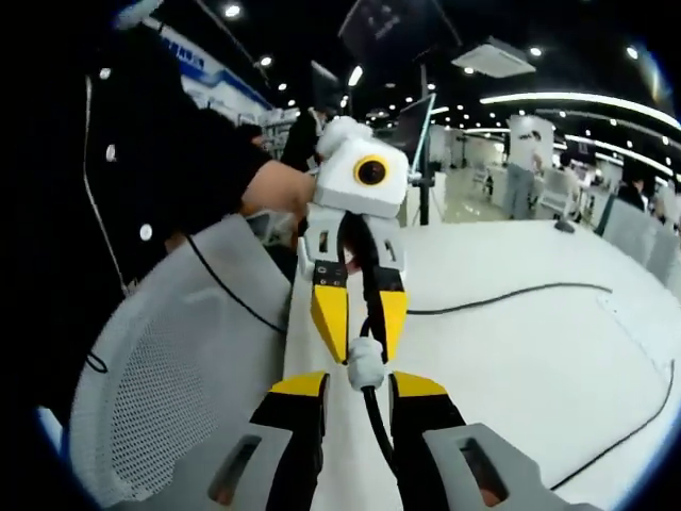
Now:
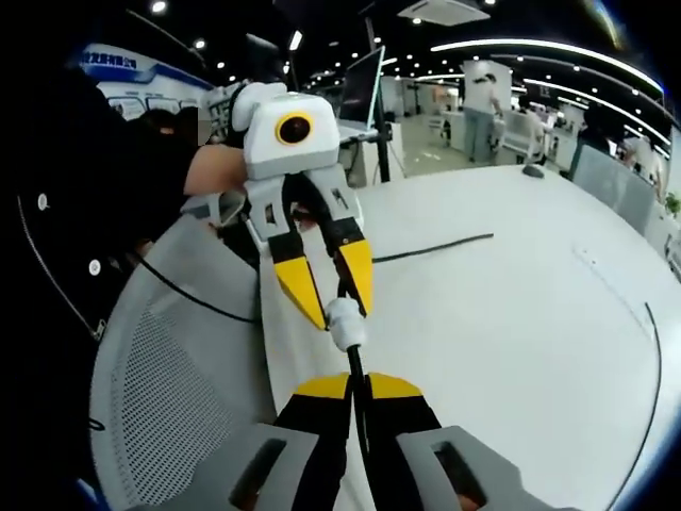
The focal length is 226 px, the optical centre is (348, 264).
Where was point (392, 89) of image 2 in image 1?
[441, 139]
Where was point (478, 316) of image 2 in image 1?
[498, 356]
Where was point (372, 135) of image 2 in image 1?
[416, 178]
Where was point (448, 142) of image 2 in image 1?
[489, 197]
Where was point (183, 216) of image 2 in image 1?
[234, 214]
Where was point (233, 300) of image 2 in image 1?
[263, 303]
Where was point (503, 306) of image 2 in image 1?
[524, 349]
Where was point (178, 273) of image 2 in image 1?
[217, 262]
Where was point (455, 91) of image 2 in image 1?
[501, 146]
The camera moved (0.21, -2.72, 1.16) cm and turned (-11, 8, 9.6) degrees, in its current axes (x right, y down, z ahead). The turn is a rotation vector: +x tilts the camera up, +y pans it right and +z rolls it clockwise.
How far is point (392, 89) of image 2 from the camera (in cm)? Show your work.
In image 1: (441, 139)
Lens distortion: too large to triangulate
Estimated depth ≈ 439.6 cm
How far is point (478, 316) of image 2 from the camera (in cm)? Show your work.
In image 1: (498, 356)
Lens distortion: too large to triangulate
Estimated depth ≈ 24.5 cm
